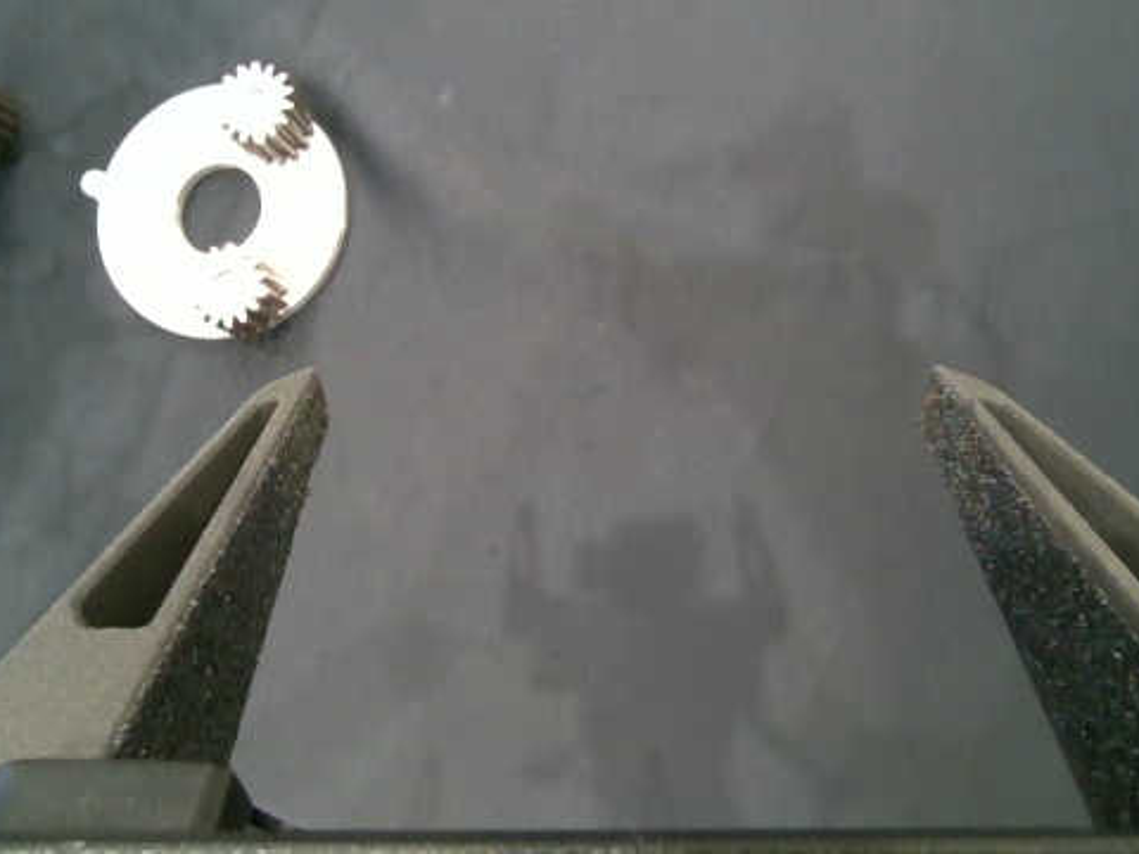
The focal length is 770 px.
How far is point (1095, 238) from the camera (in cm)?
36.0
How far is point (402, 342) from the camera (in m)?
0.396
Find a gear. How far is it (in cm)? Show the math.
Position in the image: (269, 122)
Edge pixels: (228, 132), (298, 97)
Size in the image = √((298 - 228)² + (132 - 97)²) = 78 px
Physical size ≈ 4.0 cm
Depth = focal length · physical size / size in the image = 770 · 4.0 / 78 = 39.5 cm
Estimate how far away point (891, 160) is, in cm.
37.4
